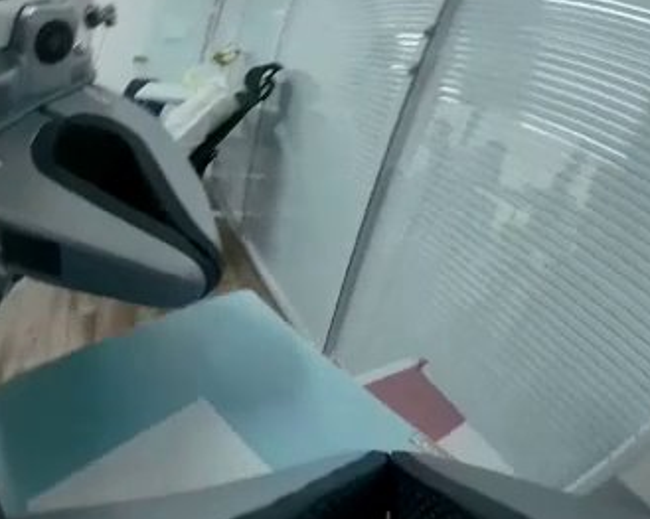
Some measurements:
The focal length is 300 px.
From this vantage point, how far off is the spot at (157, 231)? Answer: 10.7 centimetres
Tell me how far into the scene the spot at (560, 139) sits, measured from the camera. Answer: 41.8 centimetres
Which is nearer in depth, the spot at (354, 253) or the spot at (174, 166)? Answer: the spot at (174, 166)
